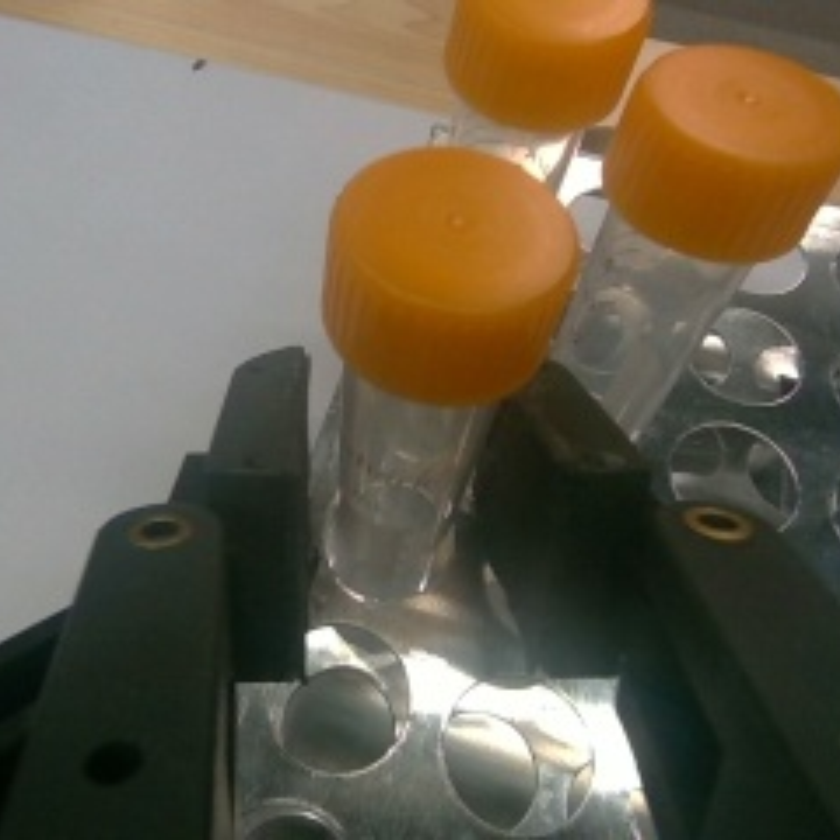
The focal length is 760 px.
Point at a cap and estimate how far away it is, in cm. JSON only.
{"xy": [537, 57], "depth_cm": 8.1}
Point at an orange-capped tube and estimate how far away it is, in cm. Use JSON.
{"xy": [449, 271], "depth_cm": 5.2}
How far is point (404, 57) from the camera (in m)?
0.31
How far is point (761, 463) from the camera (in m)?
0.12
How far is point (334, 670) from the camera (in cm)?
9.0
